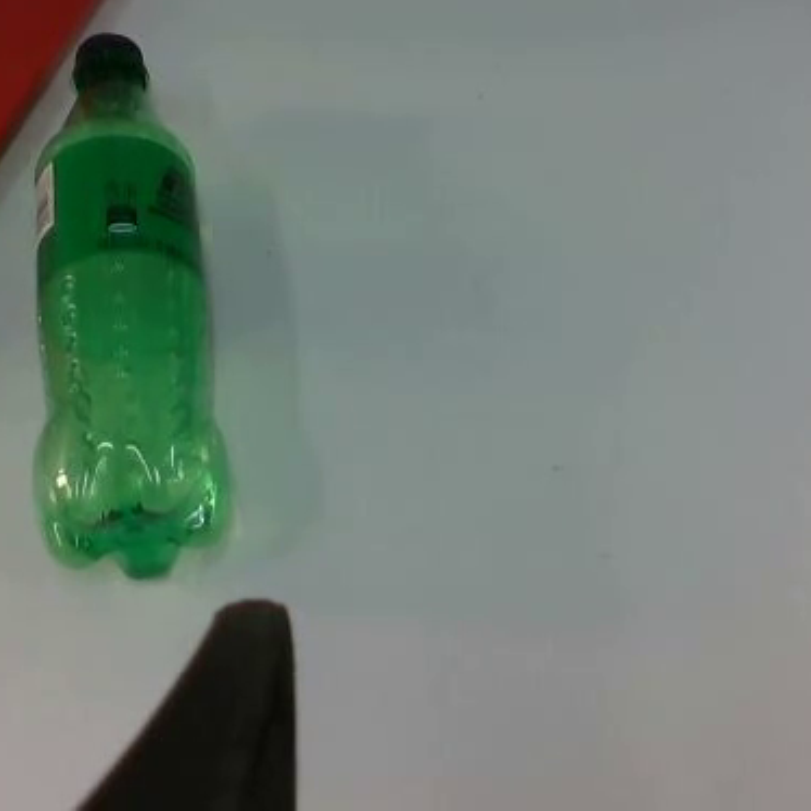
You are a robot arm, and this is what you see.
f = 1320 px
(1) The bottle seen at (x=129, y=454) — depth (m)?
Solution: 0.42 m
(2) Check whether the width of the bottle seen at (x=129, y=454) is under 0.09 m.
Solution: Yep
